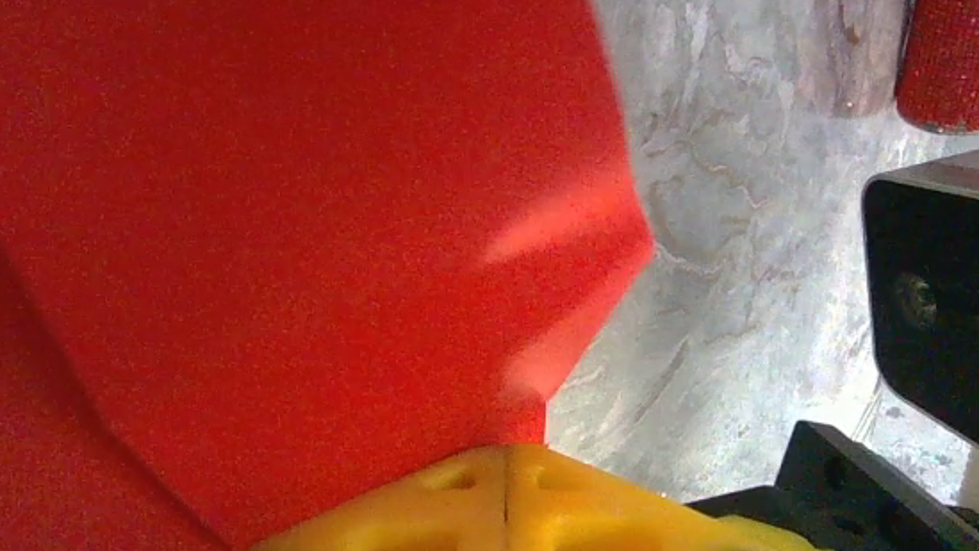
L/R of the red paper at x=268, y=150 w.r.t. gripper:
left
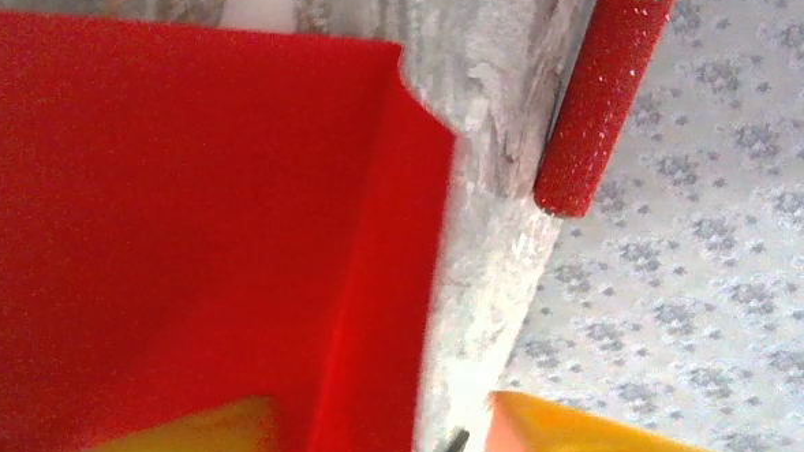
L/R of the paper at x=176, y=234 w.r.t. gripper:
left
